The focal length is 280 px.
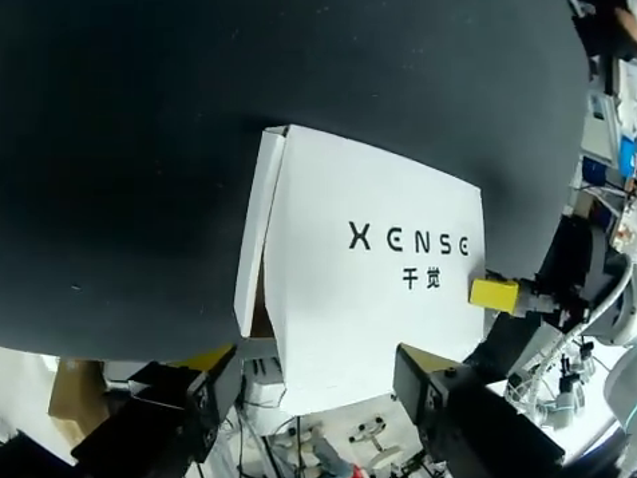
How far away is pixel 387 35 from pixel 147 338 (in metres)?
0.32

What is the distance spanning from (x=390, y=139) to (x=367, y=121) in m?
0.03

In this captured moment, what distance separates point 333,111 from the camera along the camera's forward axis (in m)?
0.19

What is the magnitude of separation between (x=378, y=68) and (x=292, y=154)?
0.388ft

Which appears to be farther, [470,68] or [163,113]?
[470,68]

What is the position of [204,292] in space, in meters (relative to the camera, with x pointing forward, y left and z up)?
(0.206, 0.090, -0.041)

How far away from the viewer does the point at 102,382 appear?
2.230ft

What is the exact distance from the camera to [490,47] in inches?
8.60

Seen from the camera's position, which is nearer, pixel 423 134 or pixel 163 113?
pixel 163 113

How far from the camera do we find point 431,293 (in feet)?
0.60

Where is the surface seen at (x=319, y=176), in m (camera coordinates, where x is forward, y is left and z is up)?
(0.145, 0.000, 0.033)

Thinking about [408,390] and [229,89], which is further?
[229,89]

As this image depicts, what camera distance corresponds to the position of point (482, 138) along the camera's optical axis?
10.42 inches

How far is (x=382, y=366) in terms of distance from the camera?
156 mm

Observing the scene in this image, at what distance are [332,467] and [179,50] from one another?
6.177 feet

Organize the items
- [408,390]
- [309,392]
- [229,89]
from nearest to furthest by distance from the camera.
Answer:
[408,390], [309,392], [229,89]

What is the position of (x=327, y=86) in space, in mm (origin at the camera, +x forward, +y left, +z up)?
(180, -6, 108)

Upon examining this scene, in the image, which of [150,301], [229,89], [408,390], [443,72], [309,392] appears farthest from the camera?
[443,72]

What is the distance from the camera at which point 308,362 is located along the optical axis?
134 millimetres

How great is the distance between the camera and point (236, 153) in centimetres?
17.5

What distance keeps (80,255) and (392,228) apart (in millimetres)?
217

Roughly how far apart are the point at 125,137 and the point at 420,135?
9.15 inches

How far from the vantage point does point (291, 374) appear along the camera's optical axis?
0.13 meters
